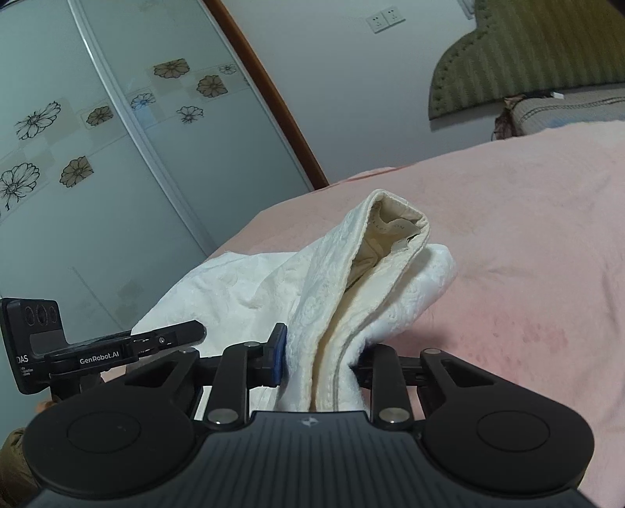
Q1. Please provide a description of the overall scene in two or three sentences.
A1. The photograph shows a bedroom in which a black gripper holds a piece of white fabric over a bed with a pink covering. Pale sliding doors with floral decorations stand on the left, and a greenish padded headboard is visible at the upper right. A second black device is partly visible at the lower left.

Q2. How far from the camera would you say the pink blanket located at 527,235 is?
A2. That's 10.5 inches.

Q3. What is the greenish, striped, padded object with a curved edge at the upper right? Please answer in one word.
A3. Headboard

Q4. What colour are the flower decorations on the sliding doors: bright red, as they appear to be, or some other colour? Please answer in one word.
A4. Brown

Q5. Determine whether point 462,251 or point 122,243 is closer to the camera.
A5. Point 462,251 sits closer.

Q6. Find the depth of point 116,299.
A6. Roughly 33.7 inches.

Q7. What's the z-distance of point 176,148 from the camera?
A7. 43.1 inches, roughly.

